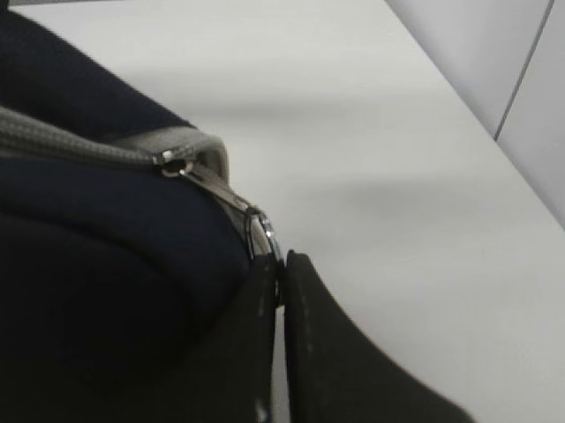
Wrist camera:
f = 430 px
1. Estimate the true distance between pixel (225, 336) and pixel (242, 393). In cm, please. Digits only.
1.9
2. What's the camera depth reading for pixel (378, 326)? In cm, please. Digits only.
26.4
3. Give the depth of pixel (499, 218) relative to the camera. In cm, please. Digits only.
33.0
